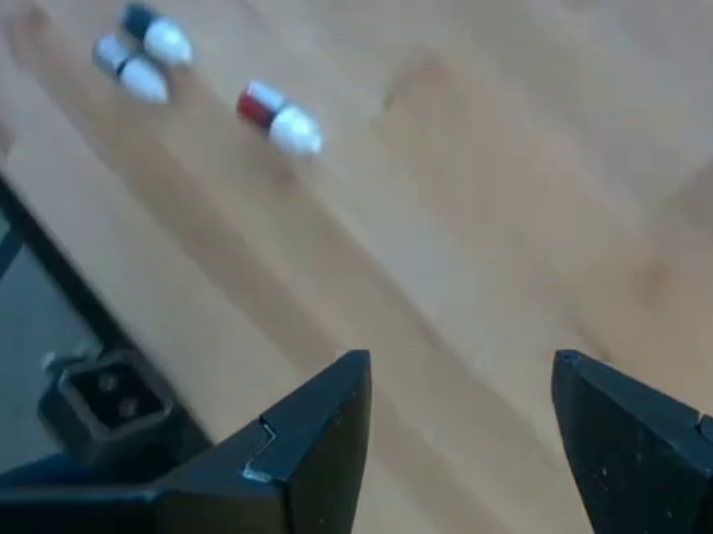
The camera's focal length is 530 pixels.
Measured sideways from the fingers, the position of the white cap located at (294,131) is 72 millimetres to the left.
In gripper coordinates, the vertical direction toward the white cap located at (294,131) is up.
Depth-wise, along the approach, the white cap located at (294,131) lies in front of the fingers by 162 millimetres.
